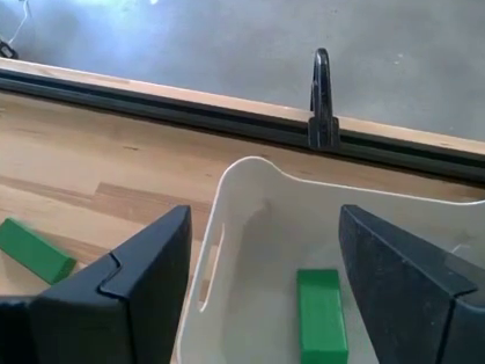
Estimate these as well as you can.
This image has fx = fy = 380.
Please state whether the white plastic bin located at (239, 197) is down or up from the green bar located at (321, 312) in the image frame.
up

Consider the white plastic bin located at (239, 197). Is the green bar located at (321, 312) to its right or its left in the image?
right

